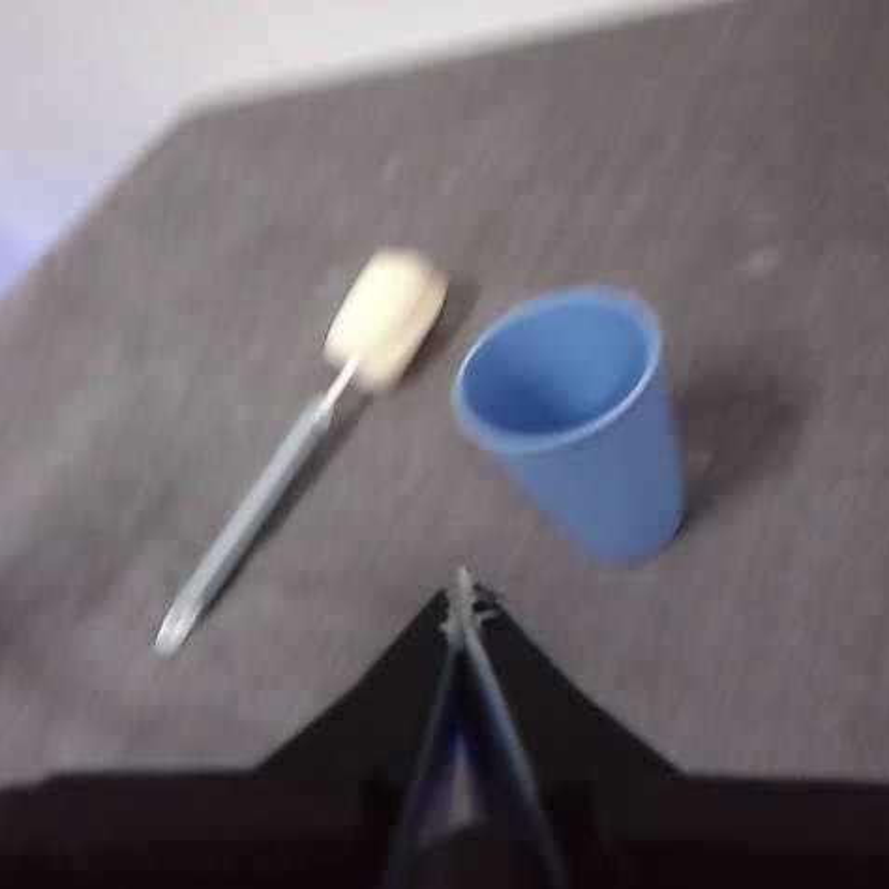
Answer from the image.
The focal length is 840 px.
Gripper needs to go left or right to reach the brush located at x=306, y=428?
Answer: left
gripper pushed 800 millimeters where it points... still short of the brush located at x=306, y=428?
Answer: No.
